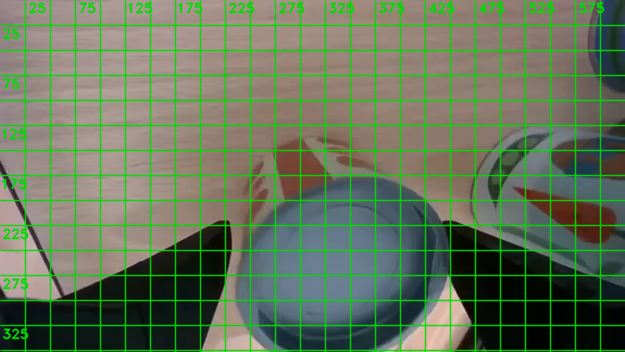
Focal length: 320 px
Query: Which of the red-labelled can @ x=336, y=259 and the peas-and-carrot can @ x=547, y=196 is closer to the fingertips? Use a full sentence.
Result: From the fingertips, the nearer of the peas-and-carrot can @ x=547, y=196 and the red-labelled can @ x=336, y=259 is the red-labelled can.
